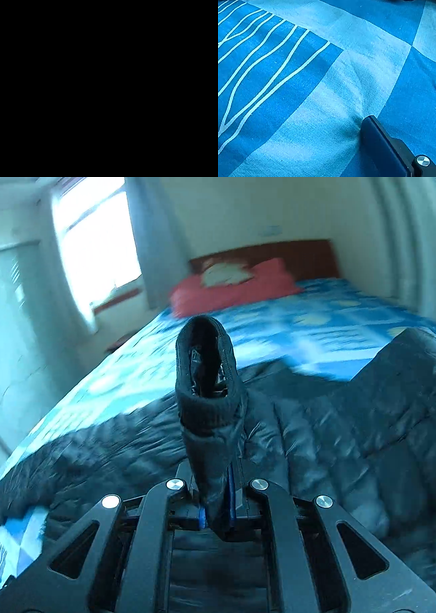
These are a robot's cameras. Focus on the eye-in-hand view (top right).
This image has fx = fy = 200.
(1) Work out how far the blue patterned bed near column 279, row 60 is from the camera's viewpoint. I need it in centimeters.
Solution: It's about 12.9 cm away.
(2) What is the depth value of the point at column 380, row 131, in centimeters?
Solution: That's 9.7 cm.
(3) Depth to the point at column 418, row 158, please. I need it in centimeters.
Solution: I'd estimate 7.8 cm.
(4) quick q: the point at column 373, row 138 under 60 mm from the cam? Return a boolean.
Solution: False
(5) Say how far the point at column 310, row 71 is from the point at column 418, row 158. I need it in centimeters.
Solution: ~8.4 cm
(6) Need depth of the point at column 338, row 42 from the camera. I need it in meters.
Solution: 0.144 m, roughly.
